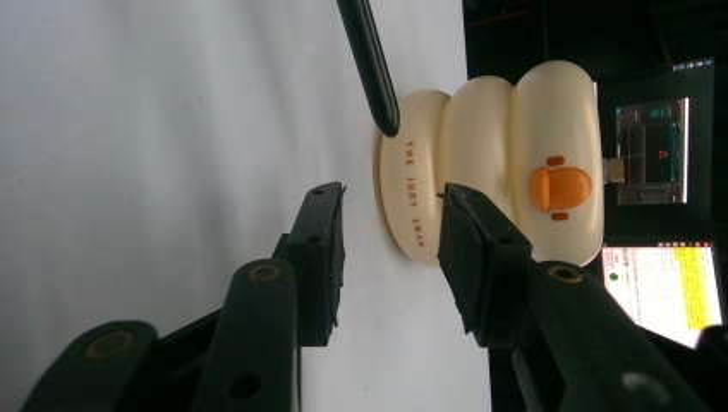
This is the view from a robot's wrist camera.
<question>Tell which is farther away: the cream ribbed holder located at x=490, y=163 or the point at x=191, y=210.</question>
<answer>the cream ribbed holder located at x=490, y=163</answer>
<question>Which one is farther, camera-wise: the point at x=347, y=198 or the point at x=617, y=114?</question>
<answer>the point at x=617, y=114</answer>
<question>So is the point at x=430, y=335 further from the camera than 500 mm, would you say?</question>
<answer>no</answer>
<question>What's the z-distance of the point at x=500, y=174 from the camera?</question>
<answer>about 157 mm</answer>
<question>what depth is the point at x=608, y=57 at</question>
<answer>about 1885 mm</answer>
<question>In this picture, how far from the camera is the point at x=691, y=208?</question>
<answer>about 1806 mm</answer>
